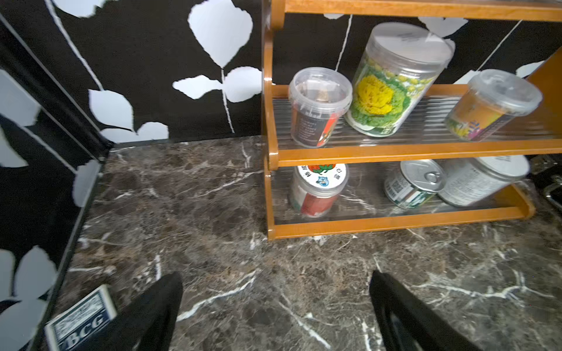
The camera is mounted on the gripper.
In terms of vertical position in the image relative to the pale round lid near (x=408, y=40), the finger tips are further down.
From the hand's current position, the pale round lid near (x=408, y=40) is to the right.
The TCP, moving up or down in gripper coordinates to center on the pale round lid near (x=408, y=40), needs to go 11 centimetres up.
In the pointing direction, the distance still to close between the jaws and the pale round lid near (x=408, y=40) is 18 centimetres.
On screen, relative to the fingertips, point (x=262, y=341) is lower.
